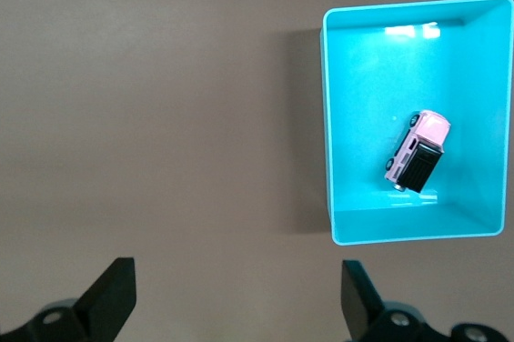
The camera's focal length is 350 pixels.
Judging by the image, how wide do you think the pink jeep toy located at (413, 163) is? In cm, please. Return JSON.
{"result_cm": 5.8}

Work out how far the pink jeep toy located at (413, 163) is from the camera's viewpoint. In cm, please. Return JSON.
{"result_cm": 52.5}

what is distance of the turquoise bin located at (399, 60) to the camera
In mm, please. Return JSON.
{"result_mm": 546}

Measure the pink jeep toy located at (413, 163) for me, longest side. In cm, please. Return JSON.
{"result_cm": 12.8}

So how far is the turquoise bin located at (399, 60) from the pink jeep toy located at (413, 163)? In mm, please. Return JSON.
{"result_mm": 160}

